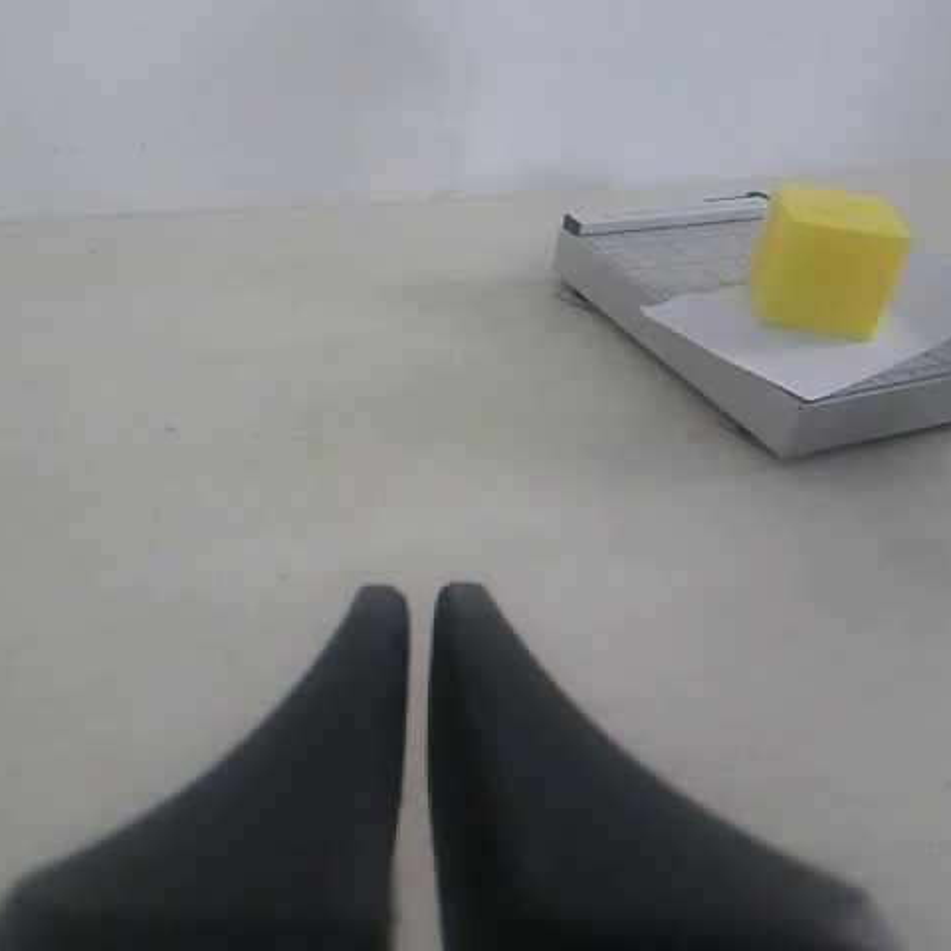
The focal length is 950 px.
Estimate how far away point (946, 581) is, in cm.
42.1
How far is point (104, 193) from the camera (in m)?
0.64
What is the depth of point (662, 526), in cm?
43.1
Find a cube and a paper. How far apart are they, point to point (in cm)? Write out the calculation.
Cube: pixel (833, 252), depth ≈ 50.1 cm
Paper: pixel (938, 298), depth ≈ 56.1 cm
Gap across the image ≈ 8.8 cm
Depth gap = 56.1 - 50.1 = 6.0 cm
Distance = sqrt(gap across the image^2 + depth gap^2) = sqrt(8.8^2 + 6.0^2) = 10.7 cm
